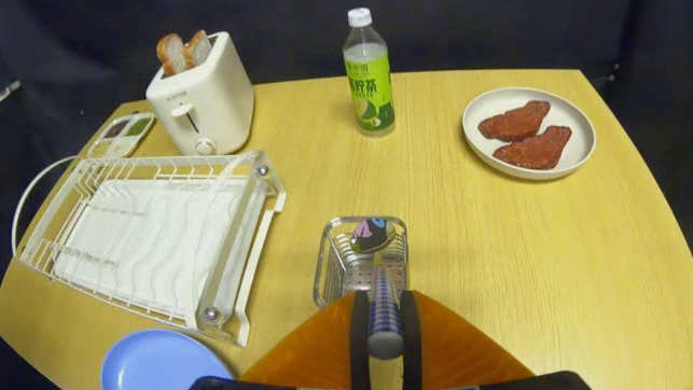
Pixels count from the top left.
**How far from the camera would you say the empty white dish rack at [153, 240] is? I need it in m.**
0.442

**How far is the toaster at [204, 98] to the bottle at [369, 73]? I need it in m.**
0.242

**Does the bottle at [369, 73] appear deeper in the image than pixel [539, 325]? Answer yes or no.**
yes

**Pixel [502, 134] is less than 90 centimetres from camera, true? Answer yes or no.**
yes

